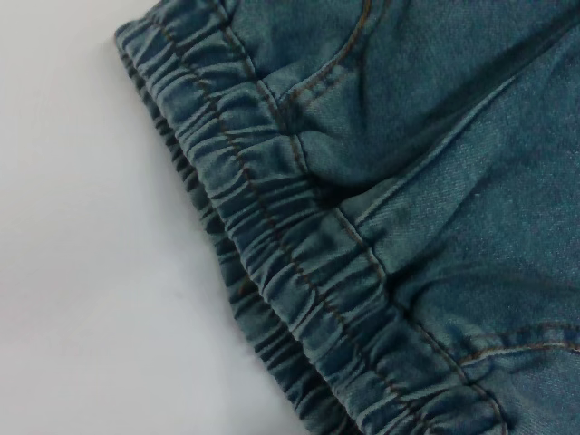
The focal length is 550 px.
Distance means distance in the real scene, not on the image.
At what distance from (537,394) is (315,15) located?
178 millimetres

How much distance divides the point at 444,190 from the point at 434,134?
1.08 inches

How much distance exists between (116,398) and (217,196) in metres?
0.097

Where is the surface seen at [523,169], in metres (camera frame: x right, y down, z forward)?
(0.099, -0.021, 0.231)

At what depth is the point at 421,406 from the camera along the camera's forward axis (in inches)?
8.33

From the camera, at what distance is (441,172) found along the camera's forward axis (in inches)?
8.71

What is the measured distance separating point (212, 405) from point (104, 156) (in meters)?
0.118

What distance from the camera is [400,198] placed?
0.220m

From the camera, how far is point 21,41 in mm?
251

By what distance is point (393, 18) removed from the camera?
0.787 feet

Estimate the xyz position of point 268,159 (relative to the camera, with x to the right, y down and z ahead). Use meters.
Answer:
(-0.006, -0.025, 0.229)

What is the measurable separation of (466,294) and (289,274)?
72 millimetres

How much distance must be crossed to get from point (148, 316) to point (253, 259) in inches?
2.19

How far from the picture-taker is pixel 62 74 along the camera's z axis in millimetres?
249

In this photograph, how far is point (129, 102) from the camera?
0.247m

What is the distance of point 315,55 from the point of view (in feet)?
0.784

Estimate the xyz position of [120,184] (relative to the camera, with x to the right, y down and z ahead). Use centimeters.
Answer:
(-7.2, -1.6, 24.5)

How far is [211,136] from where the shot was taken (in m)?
0.228
